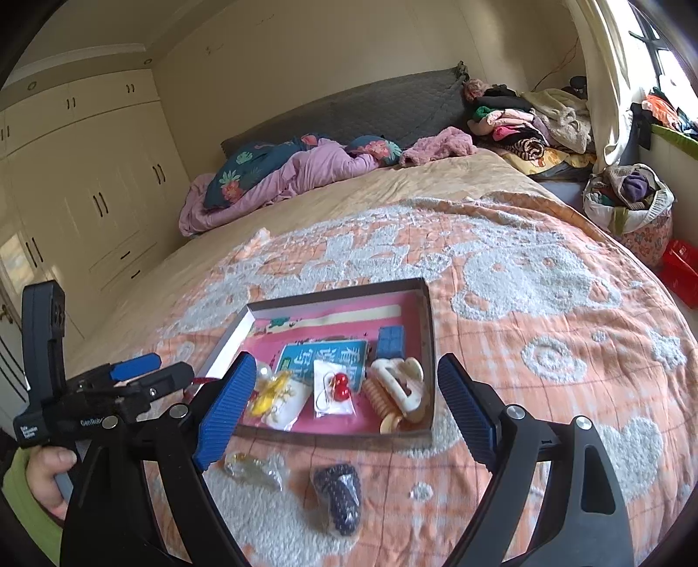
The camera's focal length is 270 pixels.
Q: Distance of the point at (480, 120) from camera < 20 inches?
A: no
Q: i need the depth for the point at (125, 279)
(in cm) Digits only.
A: 176.7
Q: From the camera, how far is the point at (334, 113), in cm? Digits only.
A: 174.0
